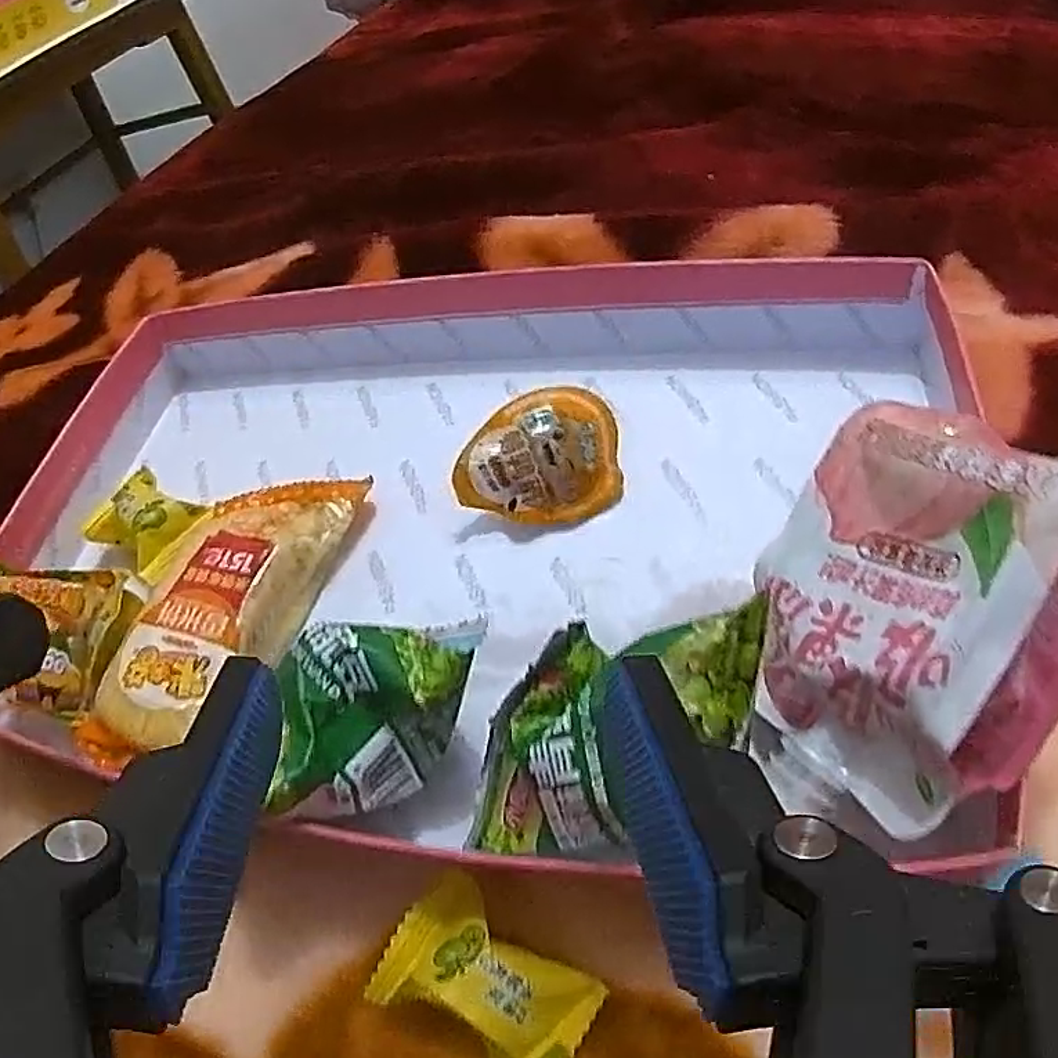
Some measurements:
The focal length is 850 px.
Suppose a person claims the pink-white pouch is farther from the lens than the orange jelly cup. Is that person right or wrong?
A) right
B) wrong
B) wrong
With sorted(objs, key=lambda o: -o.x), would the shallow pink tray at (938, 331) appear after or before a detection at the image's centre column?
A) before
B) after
A) before
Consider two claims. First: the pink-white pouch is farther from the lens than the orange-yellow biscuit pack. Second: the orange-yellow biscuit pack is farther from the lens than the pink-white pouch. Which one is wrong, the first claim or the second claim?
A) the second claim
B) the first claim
B) the first claim
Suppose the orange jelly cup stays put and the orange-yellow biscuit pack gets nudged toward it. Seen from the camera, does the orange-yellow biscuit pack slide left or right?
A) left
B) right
B) right
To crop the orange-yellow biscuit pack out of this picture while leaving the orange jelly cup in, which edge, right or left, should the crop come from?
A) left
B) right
A) left
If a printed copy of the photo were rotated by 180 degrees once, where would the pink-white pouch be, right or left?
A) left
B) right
A) left
